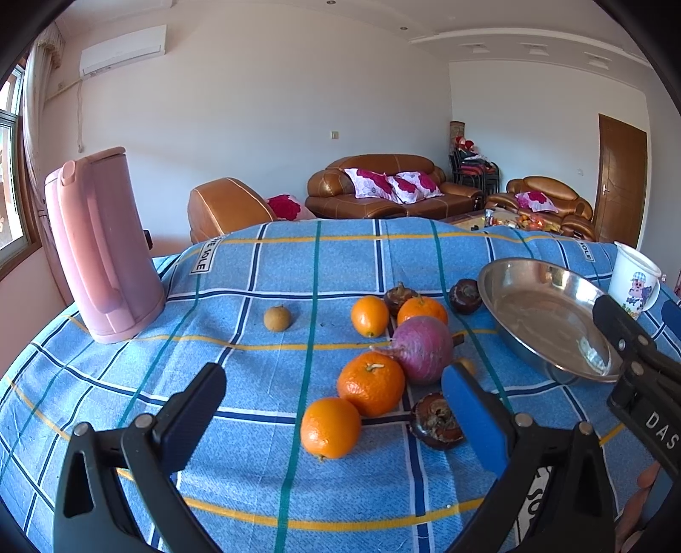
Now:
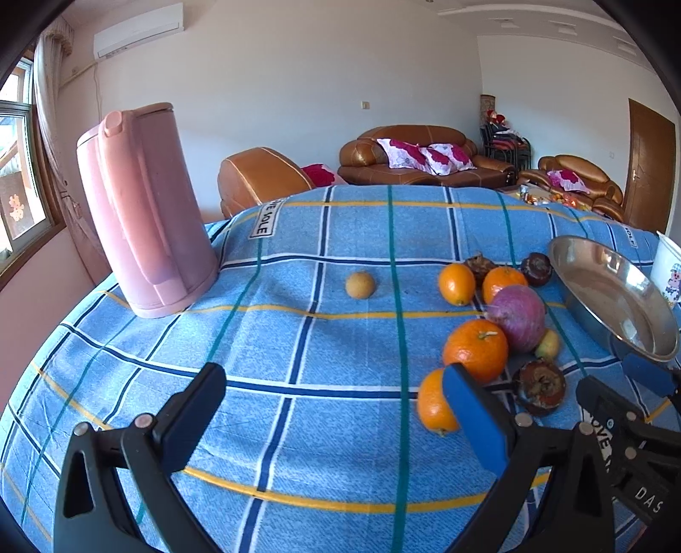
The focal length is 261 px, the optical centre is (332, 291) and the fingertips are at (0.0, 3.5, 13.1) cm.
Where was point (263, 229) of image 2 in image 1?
[202, 265]
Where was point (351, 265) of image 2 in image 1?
[276, 299]
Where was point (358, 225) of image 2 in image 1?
[285, 261]
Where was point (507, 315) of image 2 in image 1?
[404, 347]
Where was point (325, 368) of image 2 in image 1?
[232, 393]
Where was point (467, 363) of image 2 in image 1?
[352, 395]
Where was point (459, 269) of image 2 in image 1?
[370, 301]
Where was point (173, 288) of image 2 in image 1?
[121, 318]
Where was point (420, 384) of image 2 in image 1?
[305, 412]
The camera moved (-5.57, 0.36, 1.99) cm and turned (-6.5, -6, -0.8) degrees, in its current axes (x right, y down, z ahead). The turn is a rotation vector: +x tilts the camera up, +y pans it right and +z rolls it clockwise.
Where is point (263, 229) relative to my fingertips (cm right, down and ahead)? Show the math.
Match in image 1: (202, 265)
Lens distortion: too large to triangulate
Depth by eye ≈ 31.1 cm
Right of the camera ≈ -8.6 cm
Down from the camera ≈ -7.7 cm
From the fingertips = (right, down, depth) - fingertips = (-8.6, -7.7, 31.1) - (0.0, 3.5, 13.1) = (-8.6, -11.2, 18.0) cm
Is that point where the fingertips would close? no
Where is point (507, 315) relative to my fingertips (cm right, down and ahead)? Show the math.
Match in image 1: (404, 347)
Lens distortion: too large to triangulate
Depth by eye ≈ 15.5 cm
Right of the camera ≈ 12.5 cm
Down from the camera ≈ 1.7 cm
From the fingertips = (right, down, depth) - fingertips = (12.5, 1.7, 15.5) - (0.0, 3.5, 13.1) = (12.5, -1.8, 2.4) cm
Is that point where the fingertips would close? no
